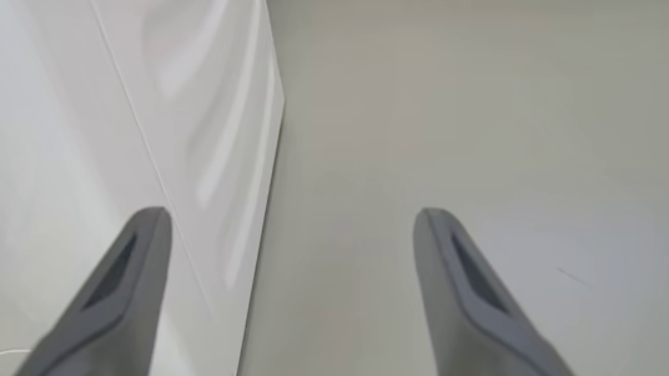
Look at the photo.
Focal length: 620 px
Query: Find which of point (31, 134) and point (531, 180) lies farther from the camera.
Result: point (531, 180)
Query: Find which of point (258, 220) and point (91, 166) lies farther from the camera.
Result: point (258, 220)
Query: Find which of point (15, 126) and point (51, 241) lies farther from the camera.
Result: point (51, 241)
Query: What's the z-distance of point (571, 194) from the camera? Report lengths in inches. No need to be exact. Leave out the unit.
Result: 23
